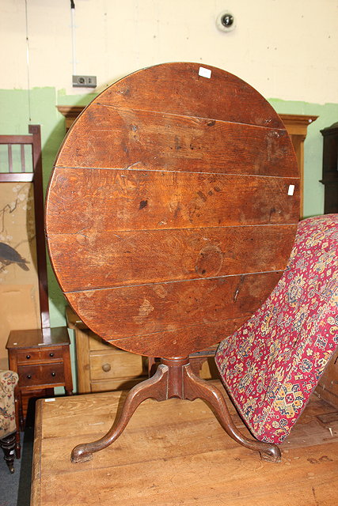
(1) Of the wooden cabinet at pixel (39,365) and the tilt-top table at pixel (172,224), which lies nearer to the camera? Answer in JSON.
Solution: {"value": "tilt-top table"}
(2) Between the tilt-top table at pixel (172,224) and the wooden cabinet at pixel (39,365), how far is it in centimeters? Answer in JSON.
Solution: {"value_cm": 173}
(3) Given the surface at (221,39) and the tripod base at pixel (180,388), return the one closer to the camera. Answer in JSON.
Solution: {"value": "tripod base at pixel (180,388)"}
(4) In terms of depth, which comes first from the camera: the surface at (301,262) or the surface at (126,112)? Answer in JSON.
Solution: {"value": "surface at (126,112)"}
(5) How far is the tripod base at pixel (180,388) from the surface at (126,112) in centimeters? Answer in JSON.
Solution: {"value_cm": 87}
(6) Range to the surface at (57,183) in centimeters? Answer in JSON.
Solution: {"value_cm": 152}
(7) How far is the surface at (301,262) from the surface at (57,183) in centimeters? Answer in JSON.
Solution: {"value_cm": 86}
